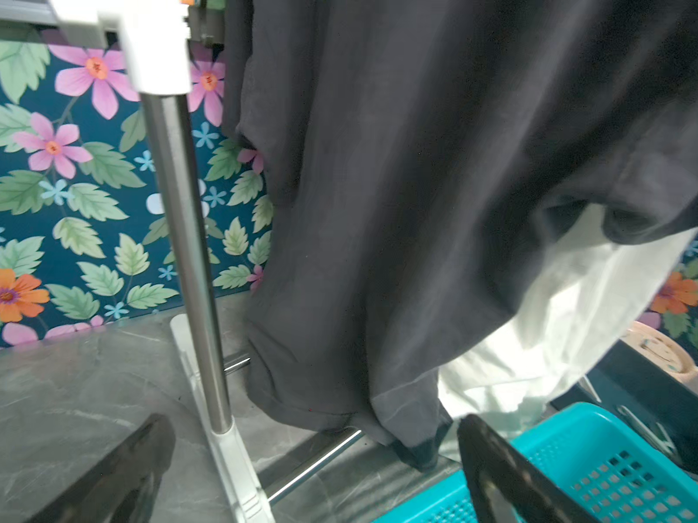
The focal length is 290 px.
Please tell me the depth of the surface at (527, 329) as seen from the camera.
0.364 metres
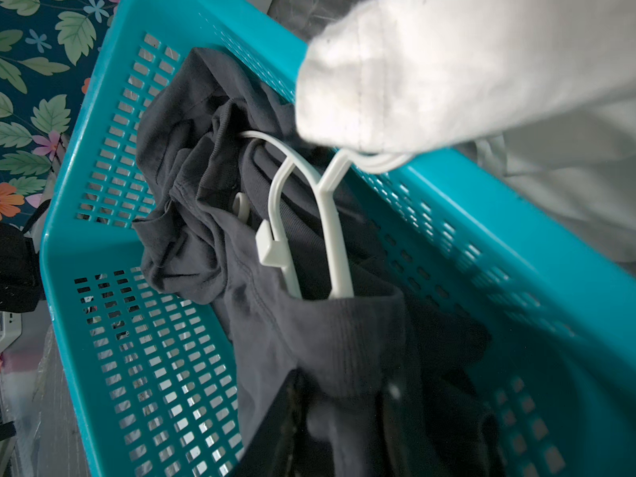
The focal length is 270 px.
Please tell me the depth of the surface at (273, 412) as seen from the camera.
0.069 metres
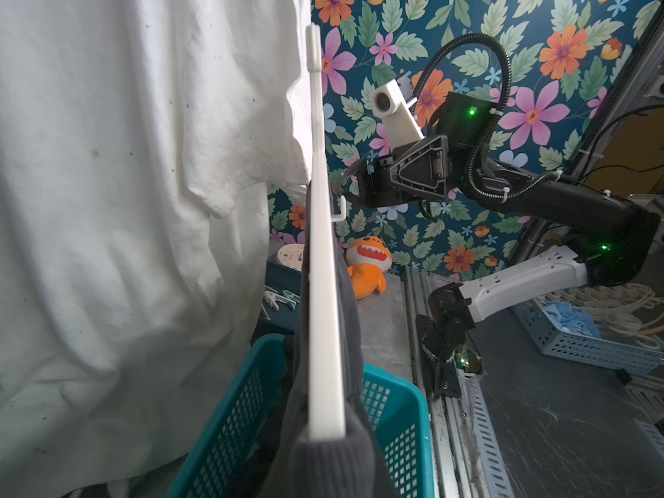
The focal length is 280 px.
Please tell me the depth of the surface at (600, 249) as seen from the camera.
0.426 metres
